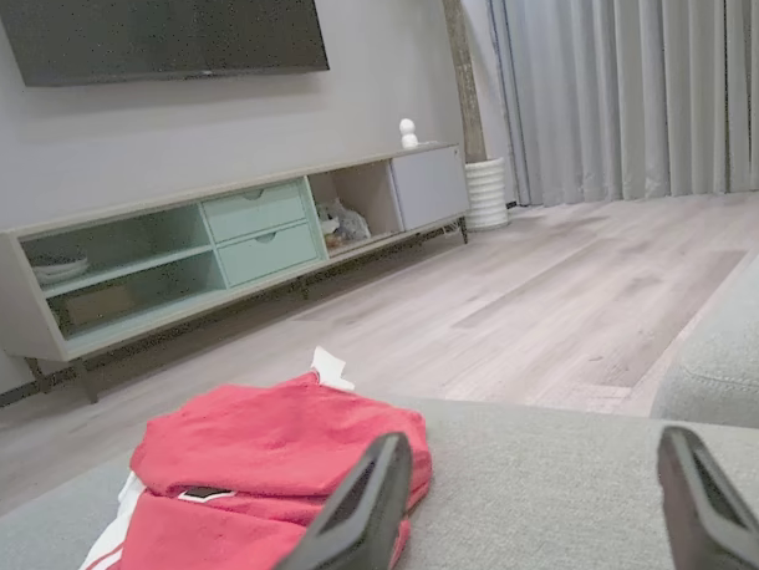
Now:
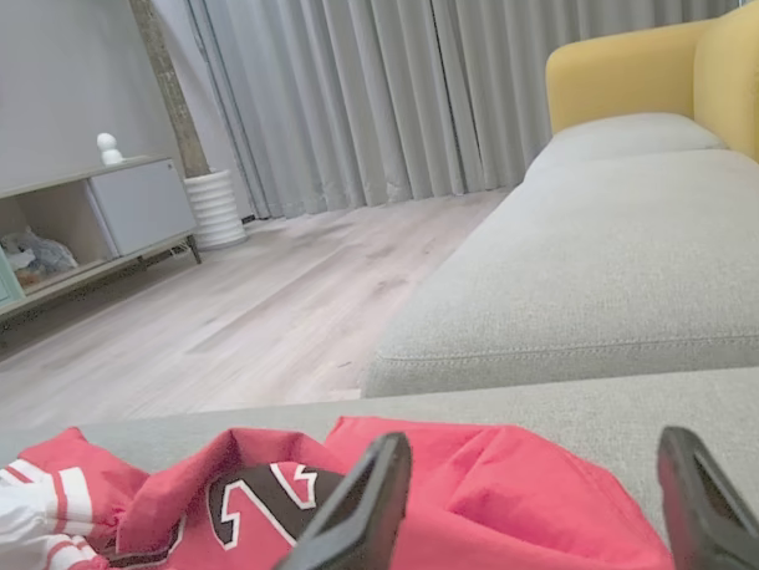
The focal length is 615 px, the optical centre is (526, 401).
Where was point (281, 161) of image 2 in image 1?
[549, 151]
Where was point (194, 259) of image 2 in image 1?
[462, 238]
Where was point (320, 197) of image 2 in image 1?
[579, 188]
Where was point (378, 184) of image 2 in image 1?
[638, 179]
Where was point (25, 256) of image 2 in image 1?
[332, 224]
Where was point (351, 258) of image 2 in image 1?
[606, 251]
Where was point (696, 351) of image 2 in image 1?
out of view
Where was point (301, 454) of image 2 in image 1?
hidden
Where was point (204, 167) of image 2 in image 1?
[483, 154]
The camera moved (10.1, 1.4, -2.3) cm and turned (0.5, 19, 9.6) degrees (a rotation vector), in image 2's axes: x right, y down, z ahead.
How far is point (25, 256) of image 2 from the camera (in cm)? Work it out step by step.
In image 1: (332, 224)
Lens distortion: too large to triangulate
Depth by eye ≈ 221.5 cm
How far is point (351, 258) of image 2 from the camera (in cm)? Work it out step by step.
In image 1: (606, 251)
Lens distortion: small
Without the rotation = (606, 251) rotated by (-0.5, -19, -9.6) degrees = (374, 260)
Shift in x = 374 - 351 = 23 px
Pixels from centre = 374 - 526 = -152 px
Depth = (focal length × move right - pixels from centre × move ahead) / shift = (615 × 10.1 - (-152) × (-2.3)) / 23 = (6211.5 - 349.6) / 23 = 5861.9 / 23 = 254.9 cm
